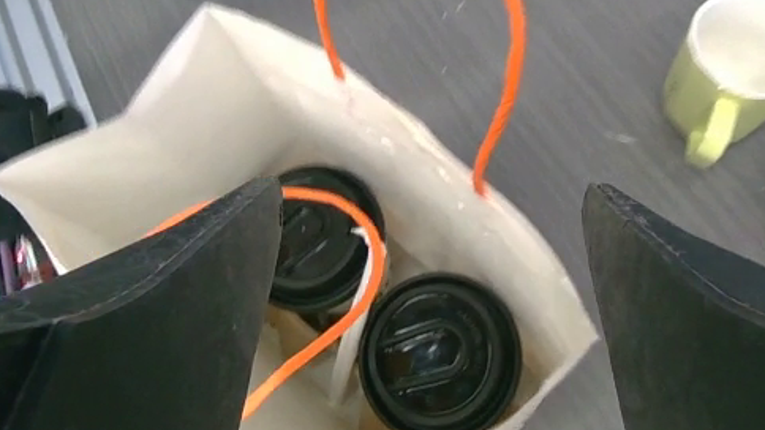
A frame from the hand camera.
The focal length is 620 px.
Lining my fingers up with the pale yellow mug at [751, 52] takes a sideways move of 22.4 centimetres to the right.
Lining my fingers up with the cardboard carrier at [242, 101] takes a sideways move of 9.5 centimetres to the left.
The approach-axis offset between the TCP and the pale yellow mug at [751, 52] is 24.0 centimetres.
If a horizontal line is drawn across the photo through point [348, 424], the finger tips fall above it.
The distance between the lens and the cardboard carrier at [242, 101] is 30.4 centimetres.
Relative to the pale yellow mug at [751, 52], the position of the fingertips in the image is lower.
